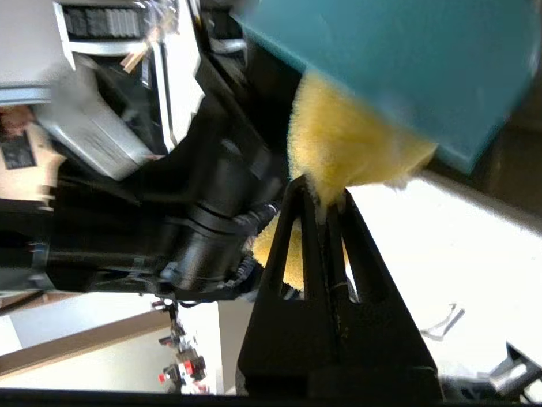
How far from the camera would you say pixel <6, 344> is?
Answer: 369.1 centimeters
Between pixel <118, 328> and pixel <183, 36>, which is at greater depth?
Answer: pixel <118, 328>
Next: depth of pixel <174, 28> minus depth of pixel <173, 227>.
Answer: 79.2 centimeters
